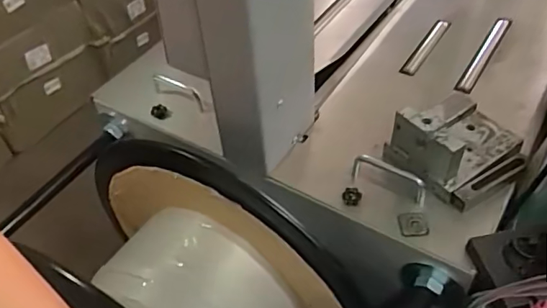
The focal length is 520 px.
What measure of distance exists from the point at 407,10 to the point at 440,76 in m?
0.234

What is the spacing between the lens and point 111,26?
1976mm

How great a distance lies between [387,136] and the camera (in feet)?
2.258

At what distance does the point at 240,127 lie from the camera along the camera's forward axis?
2.077 feet

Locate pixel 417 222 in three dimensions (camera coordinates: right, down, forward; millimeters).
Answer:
(169, 81, 607)

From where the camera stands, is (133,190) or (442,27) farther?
(442,27)

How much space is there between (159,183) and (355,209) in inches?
9.63

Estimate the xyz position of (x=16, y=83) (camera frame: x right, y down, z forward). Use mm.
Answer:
(-842, -232, 1695)

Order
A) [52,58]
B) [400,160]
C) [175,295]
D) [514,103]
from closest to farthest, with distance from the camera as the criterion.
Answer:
[175,295] < [400,160] < [514,103] < [52,58]

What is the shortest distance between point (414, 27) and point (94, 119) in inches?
54.34

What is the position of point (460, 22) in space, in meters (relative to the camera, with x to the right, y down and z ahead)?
(0.333, -0.233, 0.920)

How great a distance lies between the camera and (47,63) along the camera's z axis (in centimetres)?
178.7

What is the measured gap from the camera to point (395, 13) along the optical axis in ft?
3.185

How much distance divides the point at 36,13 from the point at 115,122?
1.116 m

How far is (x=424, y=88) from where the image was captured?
0.789 meters

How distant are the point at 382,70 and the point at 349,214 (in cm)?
29.6

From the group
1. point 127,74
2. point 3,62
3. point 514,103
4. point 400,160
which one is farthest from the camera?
point 3,62

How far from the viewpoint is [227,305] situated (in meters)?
0.611

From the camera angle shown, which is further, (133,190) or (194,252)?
(133,190)

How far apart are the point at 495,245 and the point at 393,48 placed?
41.2cm

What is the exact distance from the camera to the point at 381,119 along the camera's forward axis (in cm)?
70.5

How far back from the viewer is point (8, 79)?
1.668 meters

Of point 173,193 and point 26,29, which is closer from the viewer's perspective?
point 173,193
